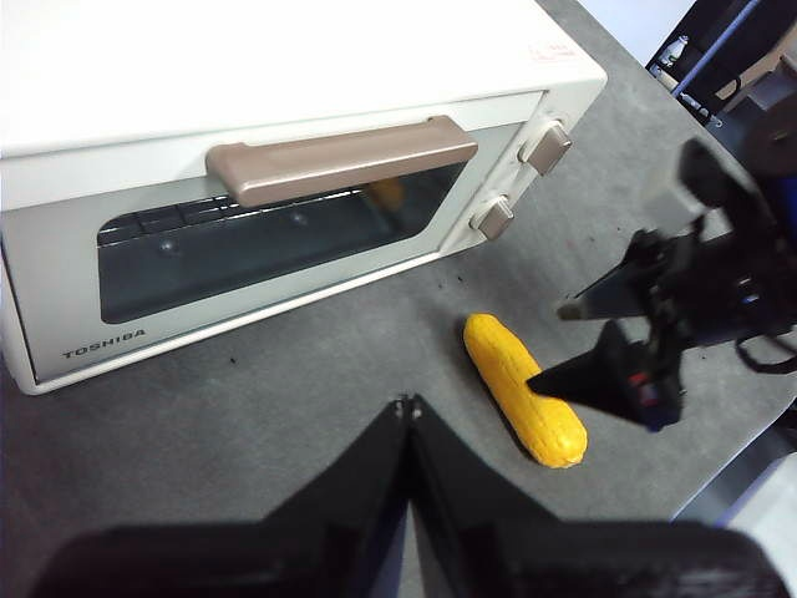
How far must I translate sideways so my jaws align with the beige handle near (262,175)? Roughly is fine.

left 0.06 m

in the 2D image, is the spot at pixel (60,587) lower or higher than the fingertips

lower

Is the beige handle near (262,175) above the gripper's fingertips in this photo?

yes

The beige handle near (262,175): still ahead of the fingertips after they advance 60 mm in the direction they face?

yes

